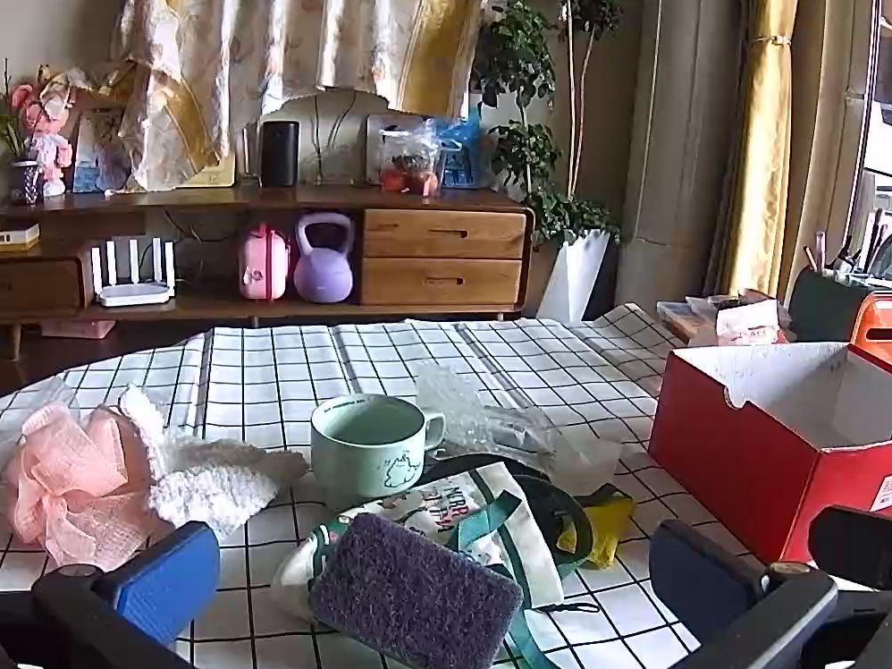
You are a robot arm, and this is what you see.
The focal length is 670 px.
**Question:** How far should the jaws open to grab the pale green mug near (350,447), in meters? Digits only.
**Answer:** 0.09

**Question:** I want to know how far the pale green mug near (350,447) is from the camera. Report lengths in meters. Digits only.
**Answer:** 0.45

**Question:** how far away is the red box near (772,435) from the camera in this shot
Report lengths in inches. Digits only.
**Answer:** 18

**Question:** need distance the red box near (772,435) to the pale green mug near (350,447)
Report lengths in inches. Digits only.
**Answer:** 12

